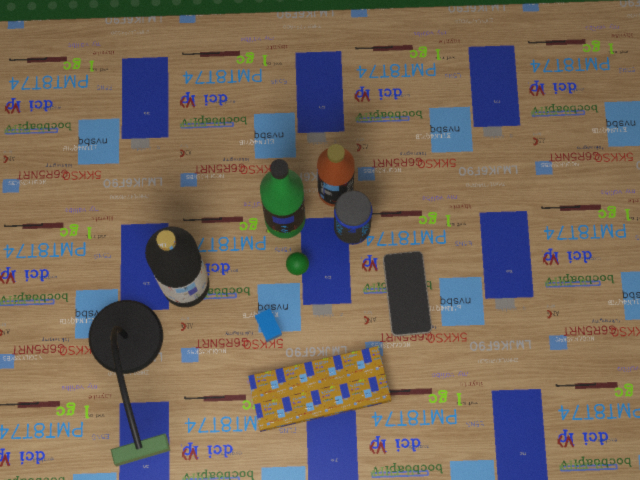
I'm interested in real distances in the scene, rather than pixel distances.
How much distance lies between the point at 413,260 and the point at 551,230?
0.871 feet

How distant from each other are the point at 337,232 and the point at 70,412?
582 mm

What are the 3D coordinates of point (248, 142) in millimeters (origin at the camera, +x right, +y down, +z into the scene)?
(-136, -185, 2542)

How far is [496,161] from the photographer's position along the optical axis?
8.295ft

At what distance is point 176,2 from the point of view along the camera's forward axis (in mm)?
3435

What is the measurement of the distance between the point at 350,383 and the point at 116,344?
0.445 m

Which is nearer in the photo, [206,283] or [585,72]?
[206,283]

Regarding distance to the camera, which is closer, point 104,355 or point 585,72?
point 104,355

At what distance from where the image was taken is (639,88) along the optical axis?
8.418ft

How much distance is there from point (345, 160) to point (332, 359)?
360 mm

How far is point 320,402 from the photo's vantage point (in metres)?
2.381

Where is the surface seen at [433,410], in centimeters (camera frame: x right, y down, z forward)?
(20.4, 30.6, 240.3)

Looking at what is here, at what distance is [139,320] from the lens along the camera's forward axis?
2433mm

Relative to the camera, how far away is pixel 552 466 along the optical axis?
2.374 m

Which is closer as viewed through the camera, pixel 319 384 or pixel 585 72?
pixel 319 384

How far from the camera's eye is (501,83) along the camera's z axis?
8.433 feet

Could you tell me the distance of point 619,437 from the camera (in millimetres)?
2387

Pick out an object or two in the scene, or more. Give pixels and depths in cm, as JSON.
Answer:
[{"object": "jar", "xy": [352, 217], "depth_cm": 236.2}]
